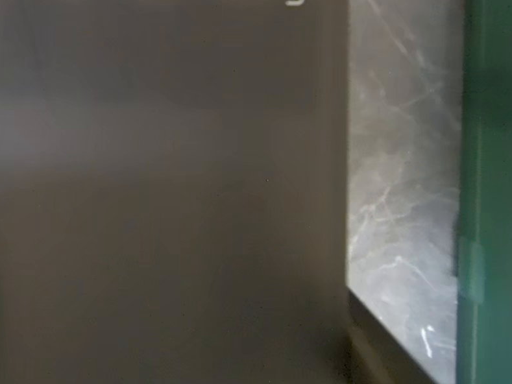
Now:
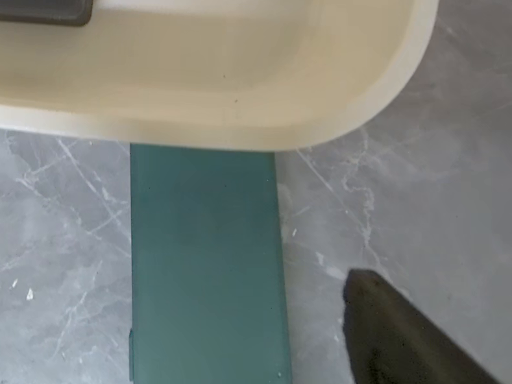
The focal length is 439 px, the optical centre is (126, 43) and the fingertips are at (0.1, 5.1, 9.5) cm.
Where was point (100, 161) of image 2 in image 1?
[413, 12]
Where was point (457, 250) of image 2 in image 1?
out of view
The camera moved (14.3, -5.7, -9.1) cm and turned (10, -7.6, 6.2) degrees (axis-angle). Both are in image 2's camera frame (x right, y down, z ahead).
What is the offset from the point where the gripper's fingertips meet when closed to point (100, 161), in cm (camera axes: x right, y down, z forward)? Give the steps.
In image 1: (413, 12)
Lens distortion: small
Corrected for the turn = (413, 12) rotated by (-10, 7.6, -6.2) degrees = (502, 52)
Shift in x = 502 - 100 = 402 px
Pixels from centre = 502 - 126 = 376 px
Depth = (focal length * move right - pixels from centre * move ahead) / shift = (439 * 14.3 - 376 * (-9.1)) / 402 = (6277.7 - (-3421.6)) / 402 = 9699.3 / 402 = 24.1 cm
Right of the camera ≈ -1.5 cm
Down from the camera ≈ 6.0 cm
Offset = (right, down, depth) - fingertips = (-1.5, 6.0, 24.1) - (0.1, 5.1, 9.5) = (-1.6, 0.9, 14.6) cm
Is that point where the fingertips would close? no
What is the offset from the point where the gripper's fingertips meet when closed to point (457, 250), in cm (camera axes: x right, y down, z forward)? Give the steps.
In image 1: out of view, so can't triangulate
Estimated depth ≈ 21.3 cm
Right of the camera ≈ 16.1 cm
Down from the camera ≈ 9.4 cm
Offset = (right, down, depth) - fingertips = (16.1, 9.4, 21.3) - (0.1, 5.1, 9.5) = (16.0, 4.3, 11.8) cm
Is that point where the fingertips would close? no
